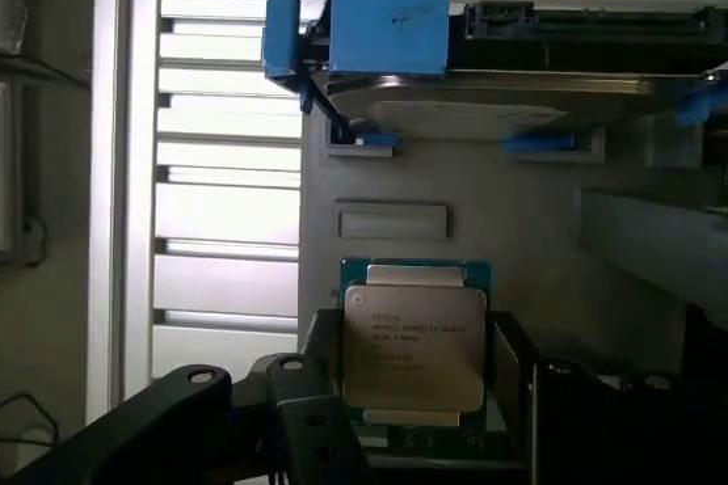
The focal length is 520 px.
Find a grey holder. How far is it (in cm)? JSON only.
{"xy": [503, 215], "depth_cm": 26.5}
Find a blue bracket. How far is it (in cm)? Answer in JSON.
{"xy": [391, 30], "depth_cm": 11.2}
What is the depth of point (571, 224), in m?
0.263
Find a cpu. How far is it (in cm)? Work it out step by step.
Pixel: (413, 338)
Edge pixels: (412, 425), (415, 261)
Size in pixels = √((415 − 412)² + (425 − 261)²) = 164 px
Actual size ≈ 4.4 cm
Depth = focal length × actual size ÷ size in pixels = 520 × 4.4 ÷ 164 = 14.0 cm
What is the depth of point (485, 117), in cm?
17.7
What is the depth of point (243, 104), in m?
0.277
